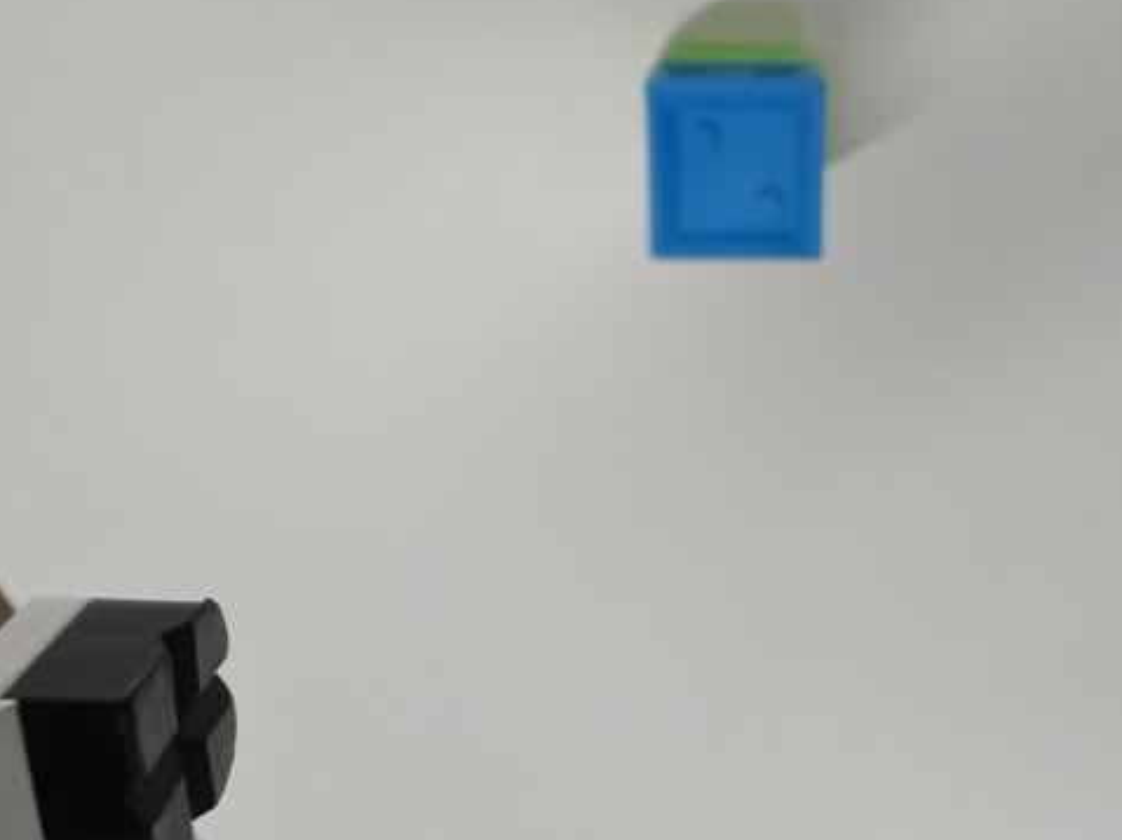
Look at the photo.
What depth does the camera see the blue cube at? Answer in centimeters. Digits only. 35.8
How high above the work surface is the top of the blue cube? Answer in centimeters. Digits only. 10.6
